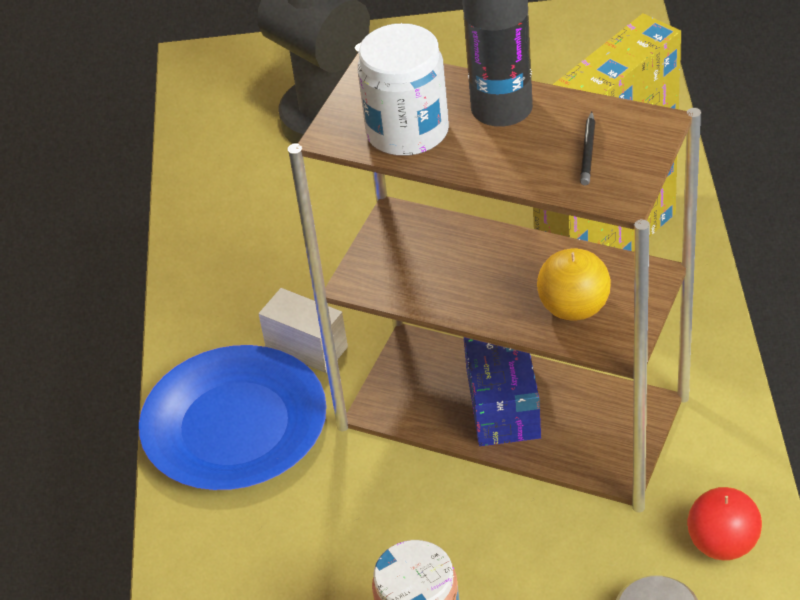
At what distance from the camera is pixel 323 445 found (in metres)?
2.013

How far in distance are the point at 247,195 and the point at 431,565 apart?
731 millimetres

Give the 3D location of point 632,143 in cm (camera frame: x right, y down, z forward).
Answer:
(21.8, -14.7, 169.3)

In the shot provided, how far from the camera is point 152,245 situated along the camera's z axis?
2262 millimetres

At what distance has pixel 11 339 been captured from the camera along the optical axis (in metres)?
3.140

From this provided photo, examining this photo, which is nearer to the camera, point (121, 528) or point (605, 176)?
point (605, 176)

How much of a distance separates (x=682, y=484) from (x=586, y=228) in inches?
12.66

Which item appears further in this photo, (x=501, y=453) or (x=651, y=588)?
(x=501, y=453)

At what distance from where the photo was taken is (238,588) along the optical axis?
188.9 cm

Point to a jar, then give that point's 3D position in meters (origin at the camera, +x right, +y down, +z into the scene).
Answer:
(402, 89), at (0.002, -0.192, 1.645)

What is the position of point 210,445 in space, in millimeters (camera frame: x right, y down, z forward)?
(-212, 163, 2022)

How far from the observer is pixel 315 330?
2.053 meters

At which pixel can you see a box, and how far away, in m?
(502, 393), 1.939 m

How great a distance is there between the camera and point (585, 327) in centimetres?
181.3

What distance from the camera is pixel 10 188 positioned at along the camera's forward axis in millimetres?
3416

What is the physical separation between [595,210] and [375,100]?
22.6 cm

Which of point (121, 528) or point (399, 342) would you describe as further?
point (121, 528)

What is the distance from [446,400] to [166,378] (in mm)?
325

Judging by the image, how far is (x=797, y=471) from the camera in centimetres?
279.3
